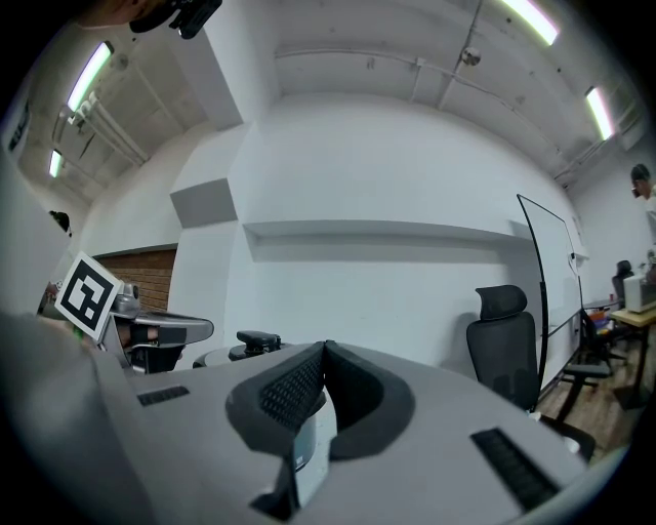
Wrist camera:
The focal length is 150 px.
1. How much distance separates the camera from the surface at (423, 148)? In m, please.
~0.812 meters
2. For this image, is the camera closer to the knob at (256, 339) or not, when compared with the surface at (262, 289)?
yes
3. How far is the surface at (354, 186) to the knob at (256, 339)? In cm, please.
~75.6 centimeters
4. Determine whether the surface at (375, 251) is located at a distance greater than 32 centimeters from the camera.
yes
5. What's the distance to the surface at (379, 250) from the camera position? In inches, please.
~31.2 inches
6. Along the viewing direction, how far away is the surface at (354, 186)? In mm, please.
~721 millimeters
